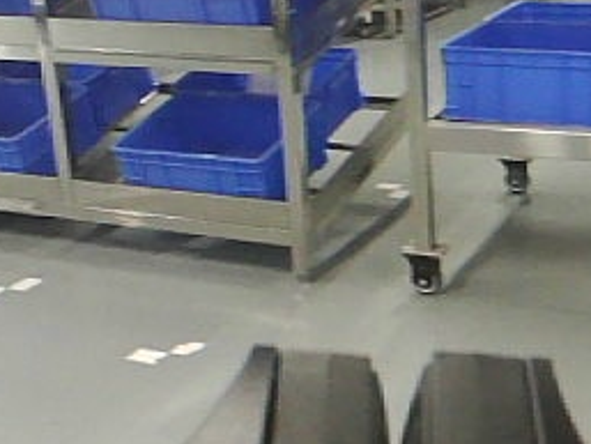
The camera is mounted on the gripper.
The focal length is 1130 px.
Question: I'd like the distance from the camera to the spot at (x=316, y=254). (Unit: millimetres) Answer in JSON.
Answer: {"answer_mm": 2654}

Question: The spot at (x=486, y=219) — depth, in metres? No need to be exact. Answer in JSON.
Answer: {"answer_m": 2.80}

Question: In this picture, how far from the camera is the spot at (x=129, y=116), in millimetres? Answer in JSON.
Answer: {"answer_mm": 3162}

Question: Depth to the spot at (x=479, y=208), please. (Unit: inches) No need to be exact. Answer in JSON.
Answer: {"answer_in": 113}

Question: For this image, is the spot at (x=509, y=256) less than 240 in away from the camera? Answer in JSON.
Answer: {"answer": true}

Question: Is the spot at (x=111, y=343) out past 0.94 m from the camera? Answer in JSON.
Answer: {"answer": true}

